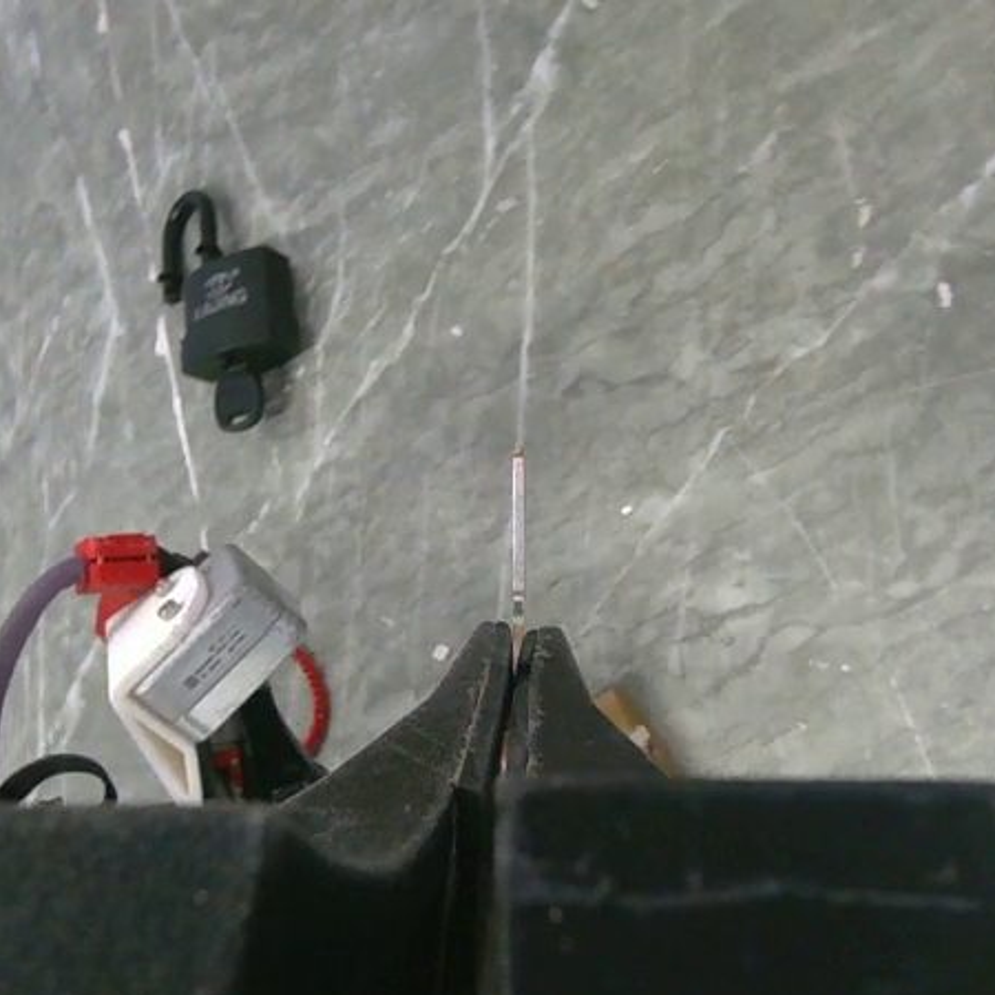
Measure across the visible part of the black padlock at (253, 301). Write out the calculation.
True span ≈ 5.2 cm
Endpoints: (184, 318), (292, 292)
Span in the image = sqrt((292 - 184)^2 + (318 - 292)^2) = 111 px
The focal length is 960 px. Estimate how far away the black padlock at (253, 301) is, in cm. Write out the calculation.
Depth = focal length * true span / span in the image = 960 * 5.2 / 111 = 45.0 cm
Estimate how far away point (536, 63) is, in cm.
38.9
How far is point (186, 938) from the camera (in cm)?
3.1
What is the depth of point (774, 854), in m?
0.03
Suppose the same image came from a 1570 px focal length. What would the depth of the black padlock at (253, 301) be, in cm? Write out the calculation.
Depth = focal length * true span / span in the image = 1570 * 5.2 / 111 = 73.5 cm
